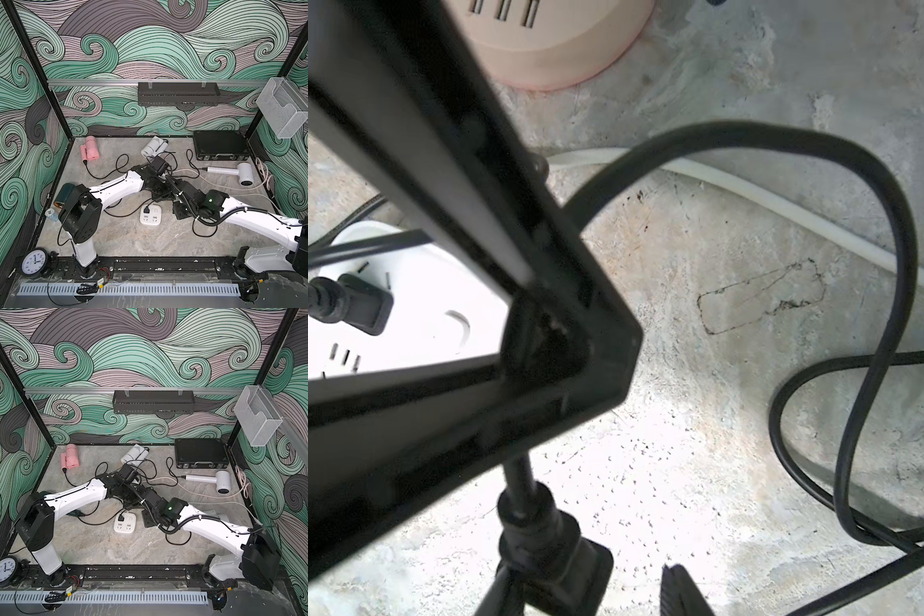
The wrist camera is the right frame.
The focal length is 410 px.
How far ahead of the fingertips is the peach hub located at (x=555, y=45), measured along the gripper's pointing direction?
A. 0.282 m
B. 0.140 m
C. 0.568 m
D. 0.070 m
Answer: B. 0.140 m
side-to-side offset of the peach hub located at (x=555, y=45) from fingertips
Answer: left 0.014 m
